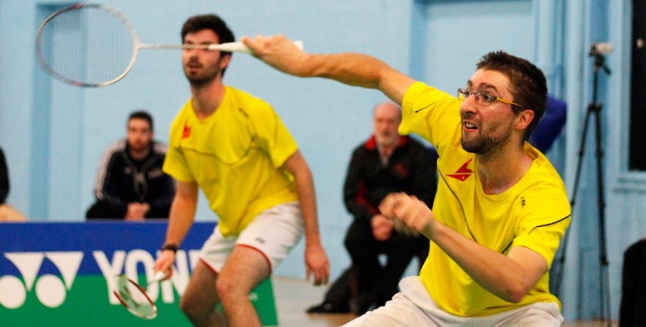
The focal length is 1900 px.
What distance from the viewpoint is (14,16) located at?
23.8m

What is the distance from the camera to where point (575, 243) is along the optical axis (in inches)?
619

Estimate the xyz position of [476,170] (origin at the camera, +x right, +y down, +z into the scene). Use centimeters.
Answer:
(60, 3, 741)

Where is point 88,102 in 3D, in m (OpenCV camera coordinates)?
(-2.81, -0.73, 22.81)

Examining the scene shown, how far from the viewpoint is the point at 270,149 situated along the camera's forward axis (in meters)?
10.0

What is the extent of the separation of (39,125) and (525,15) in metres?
8.33

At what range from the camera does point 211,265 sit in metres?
10.2

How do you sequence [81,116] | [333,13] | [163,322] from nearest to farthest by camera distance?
[163,322] → [333,13] → [81,116]

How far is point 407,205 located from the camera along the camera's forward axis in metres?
6.09

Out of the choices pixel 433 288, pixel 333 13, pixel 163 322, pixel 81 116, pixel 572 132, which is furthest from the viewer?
pixel 81 116

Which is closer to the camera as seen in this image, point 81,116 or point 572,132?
point 572,132

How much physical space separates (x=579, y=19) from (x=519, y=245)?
939cm

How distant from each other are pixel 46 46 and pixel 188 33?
9052 millimetres

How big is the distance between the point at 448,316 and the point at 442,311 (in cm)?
6

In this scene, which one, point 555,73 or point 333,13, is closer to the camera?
point 555,73

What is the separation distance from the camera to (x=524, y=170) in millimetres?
7317

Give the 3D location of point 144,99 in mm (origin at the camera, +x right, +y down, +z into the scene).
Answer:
(-2072, -738, 22087)

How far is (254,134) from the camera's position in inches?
398

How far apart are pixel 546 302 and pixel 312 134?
12717mm

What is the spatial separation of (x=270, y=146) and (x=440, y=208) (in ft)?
8.11

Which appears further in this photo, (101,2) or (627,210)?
(101,2)

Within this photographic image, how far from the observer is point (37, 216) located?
23.7 meters

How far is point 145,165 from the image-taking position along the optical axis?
1620 centimetres
